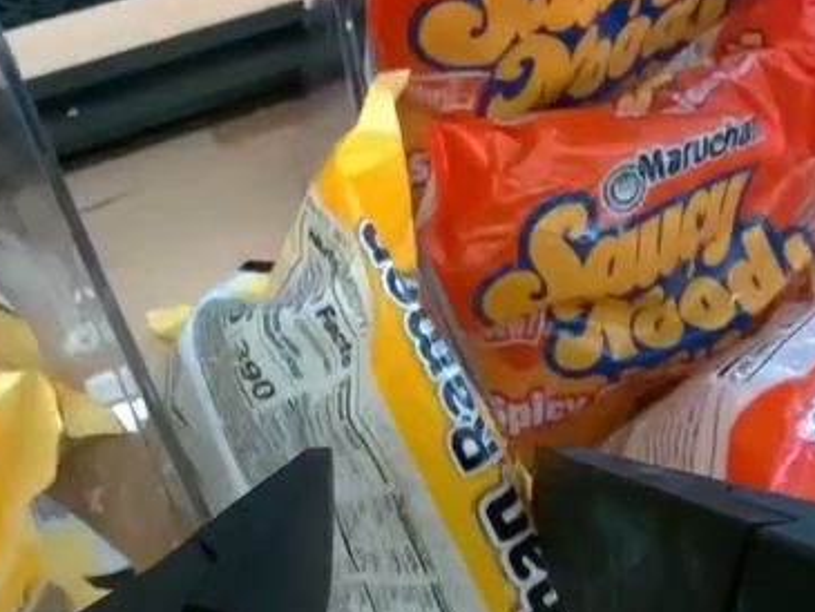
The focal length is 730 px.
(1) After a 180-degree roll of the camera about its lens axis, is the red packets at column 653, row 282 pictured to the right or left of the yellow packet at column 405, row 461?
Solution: left
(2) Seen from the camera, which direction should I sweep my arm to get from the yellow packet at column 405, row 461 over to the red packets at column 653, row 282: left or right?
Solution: right
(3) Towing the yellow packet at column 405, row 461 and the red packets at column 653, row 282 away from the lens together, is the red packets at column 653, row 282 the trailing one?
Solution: no
